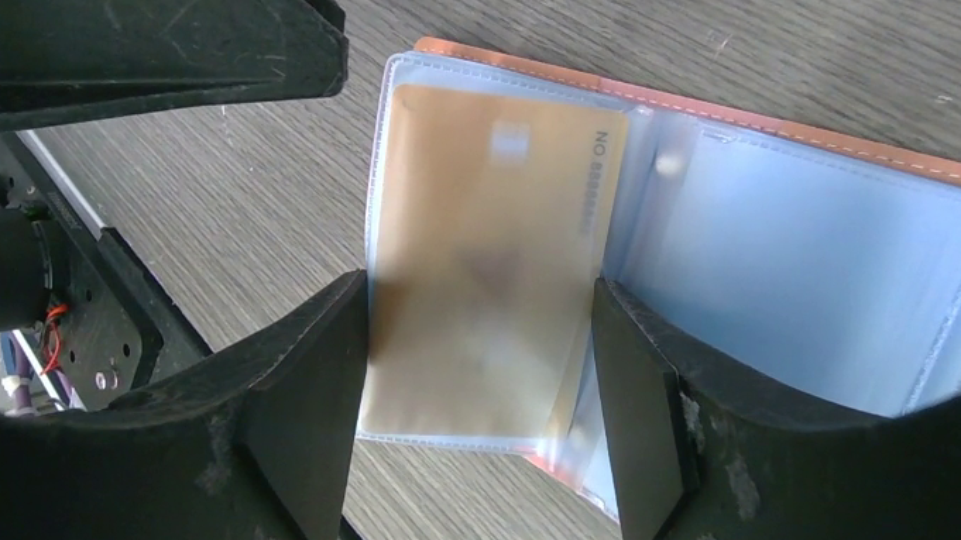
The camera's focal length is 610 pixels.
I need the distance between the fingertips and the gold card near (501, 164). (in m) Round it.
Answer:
0.03
